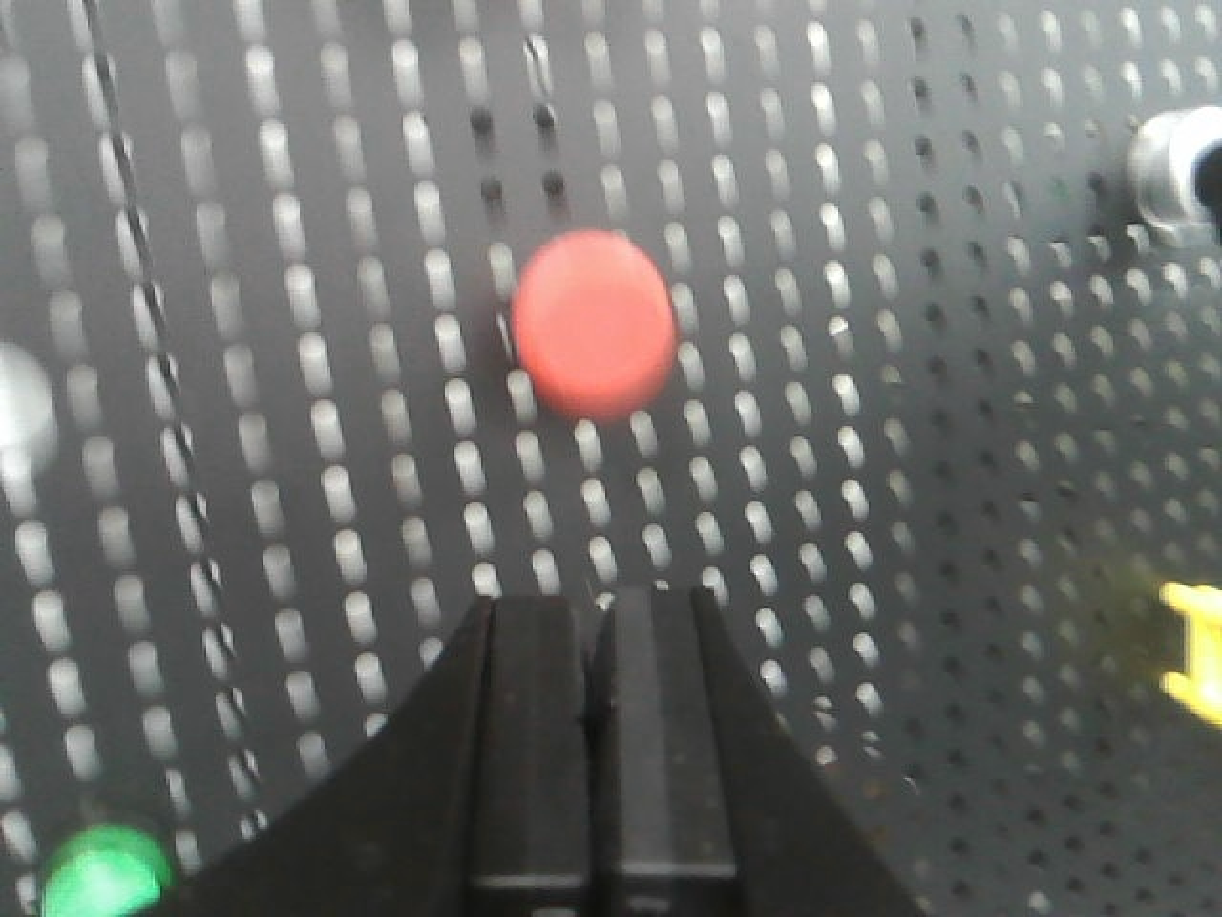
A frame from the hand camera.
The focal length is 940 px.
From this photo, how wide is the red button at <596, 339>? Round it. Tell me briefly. Maybe 4 cm.
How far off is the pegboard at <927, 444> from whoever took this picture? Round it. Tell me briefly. About 28 cm.
